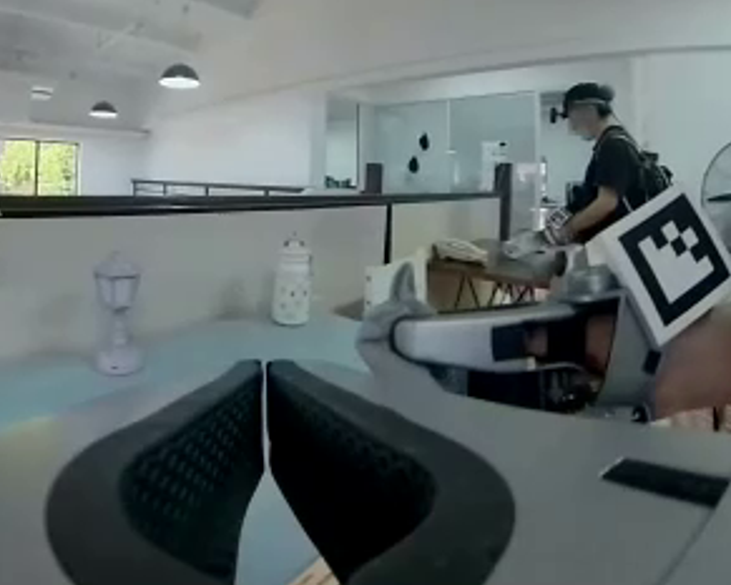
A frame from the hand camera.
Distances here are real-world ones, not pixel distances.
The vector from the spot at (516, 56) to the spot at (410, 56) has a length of one hundred seven centimetres.
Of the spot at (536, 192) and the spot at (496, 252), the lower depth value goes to the spot at (496, 252).
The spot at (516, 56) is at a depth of three hundred centimetres.
